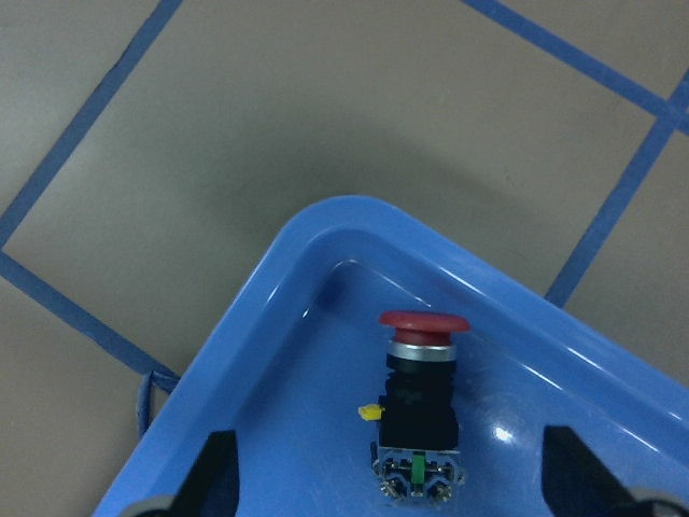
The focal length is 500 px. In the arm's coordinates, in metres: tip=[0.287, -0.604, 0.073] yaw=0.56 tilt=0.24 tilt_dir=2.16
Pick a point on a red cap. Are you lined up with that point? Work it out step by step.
Red cap: pixel (429, 329)
Spot straight below the gripper: (380, 416)
Gap right in the image: about 0.020 m
Gap up in the image: about 0.035 m
Image right, in the arm's axes = (cos(yaw), sin(yaw)) = (cos(0.56), sin(0.56)) = (0.847, 0.531)
Image up, in the arm's axes = (-sin(yaw), cos(yaw)) = (-0.531, 0.847)
Move = gap right * image right + gap up * image up = 0.020 * (0.847, 0.531) + 0.035 * (-0.531, 0.847) = (-0.002, 0.040) m
New position = tip + move = (0.287, -0.604) + (-0.002, 0.040) = (0.285, -0.564) m
Length of the move = sqrt((-0.002)^2 + 0.040^2) = 0.040 m
Lined up (within 0.02 m)? 0.040 >= 0.02, so no
